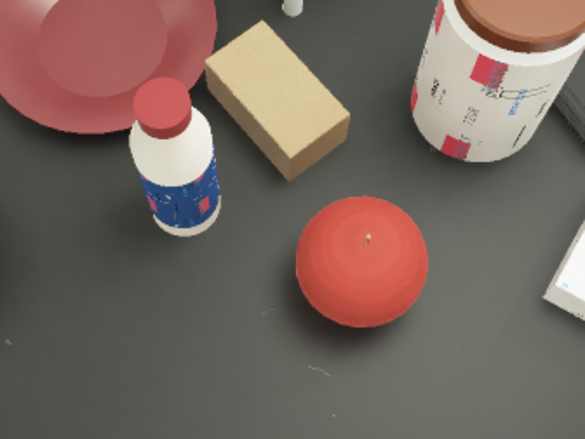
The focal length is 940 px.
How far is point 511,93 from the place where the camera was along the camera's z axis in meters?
0.542

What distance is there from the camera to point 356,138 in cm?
64.4

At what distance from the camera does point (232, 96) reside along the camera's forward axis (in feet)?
2.018

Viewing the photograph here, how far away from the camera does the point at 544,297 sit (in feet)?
1.984

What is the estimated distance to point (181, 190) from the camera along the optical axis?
0.544 m

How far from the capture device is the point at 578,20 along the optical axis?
50.1 centimetres

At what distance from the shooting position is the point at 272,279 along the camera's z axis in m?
0.608

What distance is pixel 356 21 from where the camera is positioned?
675mm

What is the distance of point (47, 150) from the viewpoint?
0.636 metres
